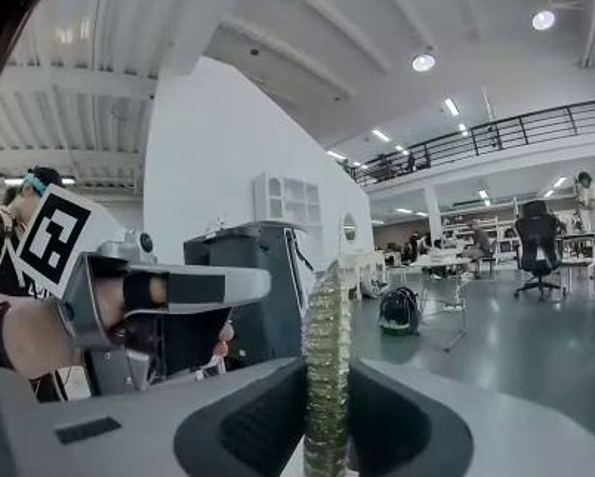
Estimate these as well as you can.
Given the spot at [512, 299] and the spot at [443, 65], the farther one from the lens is the spot at [443, 65].
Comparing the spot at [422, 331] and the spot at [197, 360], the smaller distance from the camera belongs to the spot at [197, 360].
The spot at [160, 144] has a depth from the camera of 134 centimeters.
